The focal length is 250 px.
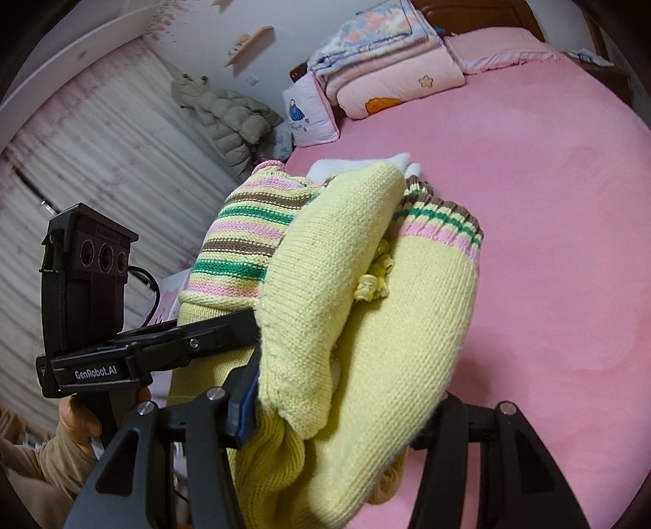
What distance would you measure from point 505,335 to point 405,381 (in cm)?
34.4

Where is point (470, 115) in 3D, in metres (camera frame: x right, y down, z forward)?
(0.496, -0.564, 0.606)

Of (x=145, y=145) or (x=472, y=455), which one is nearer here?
(x=472, y=455)

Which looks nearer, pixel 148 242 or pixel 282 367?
pixel 282 367

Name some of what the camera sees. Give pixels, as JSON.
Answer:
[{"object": "bed", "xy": [549, 203]}]

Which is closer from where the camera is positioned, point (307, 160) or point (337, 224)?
point (337, 224)

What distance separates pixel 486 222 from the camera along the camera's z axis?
42.4 cm

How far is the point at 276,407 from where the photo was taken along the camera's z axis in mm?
82

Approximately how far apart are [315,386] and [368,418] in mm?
22

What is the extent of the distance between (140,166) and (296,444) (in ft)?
6.475

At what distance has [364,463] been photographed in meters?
0.068

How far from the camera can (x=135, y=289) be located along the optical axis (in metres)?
1.325

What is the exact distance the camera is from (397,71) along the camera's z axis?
77.0 centimetres

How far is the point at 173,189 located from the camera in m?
1.499

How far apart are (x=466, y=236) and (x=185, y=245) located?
6.130ft

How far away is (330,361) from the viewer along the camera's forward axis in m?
0.091

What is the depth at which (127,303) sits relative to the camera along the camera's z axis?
1.282m

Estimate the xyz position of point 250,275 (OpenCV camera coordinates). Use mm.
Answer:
(-41, -3, 132)
